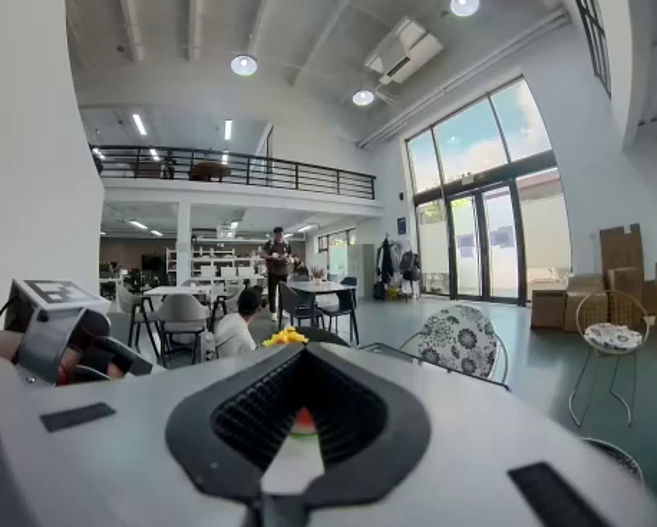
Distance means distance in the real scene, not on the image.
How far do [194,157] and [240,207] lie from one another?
1.584 metres

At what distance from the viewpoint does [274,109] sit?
4192mm

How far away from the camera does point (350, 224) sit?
6.262 meters

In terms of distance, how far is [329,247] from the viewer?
20.826 feet

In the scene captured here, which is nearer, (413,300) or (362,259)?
(413,300)

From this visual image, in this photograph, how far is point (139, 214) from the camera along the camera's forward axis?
13.397 ft

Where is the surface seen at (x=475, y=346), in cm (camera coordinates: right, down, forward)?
(63.2, 36.9, 83.7)

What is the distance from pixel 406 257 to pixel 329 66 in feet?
15.361

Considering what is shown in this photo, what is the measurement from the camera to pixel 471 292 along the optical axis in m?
4.099

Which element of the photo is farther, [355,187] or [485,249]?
[355,187]

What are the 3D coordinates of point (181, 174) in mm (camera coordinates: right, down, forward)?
(-3094, -1821, 3706)

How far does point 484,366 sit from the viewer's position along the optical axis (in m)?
0.767

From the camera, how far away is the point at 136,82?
257.4 cm

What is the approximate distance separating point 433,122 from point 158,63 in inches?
254.46

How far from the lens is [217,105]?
359.8cm

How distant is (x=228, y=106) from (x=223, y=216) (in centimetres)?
252.3

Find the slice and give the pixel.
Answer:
(299, 422)

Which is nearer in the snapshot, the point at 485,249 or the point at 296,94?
the point at 485,249
